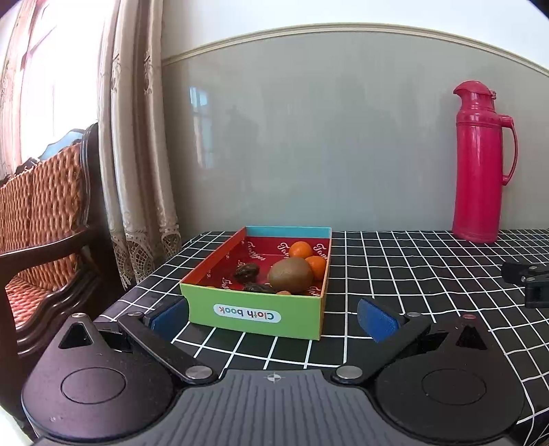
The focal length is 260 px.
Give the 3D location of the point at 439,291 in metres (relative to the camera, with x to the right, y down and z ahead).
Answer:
(0.252, 0.085, 0.329)

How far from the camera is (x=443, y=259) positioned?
0.428 meters

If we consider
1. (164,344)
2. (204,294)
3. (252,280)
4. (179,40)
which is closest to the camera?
(164,344)

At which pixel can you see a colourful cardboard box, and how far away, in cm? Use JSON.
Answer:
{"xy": [254, 317], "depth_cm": 27.7}

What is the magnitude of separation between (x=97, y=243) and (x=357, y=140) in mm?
794

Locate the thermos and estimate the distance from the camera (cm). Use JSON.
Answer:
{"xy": [479, 165], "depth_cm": 43.6}

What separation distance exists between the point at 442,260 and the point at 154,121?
30.43 inches

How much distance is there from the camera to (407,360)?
0.061m

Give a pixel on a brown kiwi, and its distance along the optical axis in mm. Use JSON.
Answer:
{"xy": [290, 275], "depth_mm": 350}

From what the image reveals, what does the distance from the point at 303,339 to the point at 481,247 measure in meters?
0.485

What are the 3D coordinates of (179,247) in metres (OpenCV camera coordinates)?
(-0.282, 0.033, 0.726)

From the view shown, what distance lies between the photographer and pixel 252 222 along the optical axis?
72.1cm

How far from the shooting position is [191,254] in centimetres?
54.4

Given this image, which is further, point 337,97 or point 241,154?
point 241,154

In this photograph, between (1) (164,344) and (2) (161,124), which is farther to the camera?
(2) (161,124)

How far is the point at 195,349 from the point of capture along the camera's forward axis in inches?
10.37

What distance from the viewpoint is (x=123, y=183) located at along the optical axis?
0.588m

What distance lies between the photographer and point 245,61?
583mm

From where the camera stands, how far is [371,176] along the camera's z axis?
0.608 metres

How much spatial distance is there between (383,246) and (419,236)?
4.85 inches

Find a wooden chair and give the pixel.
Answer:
(41, 220)
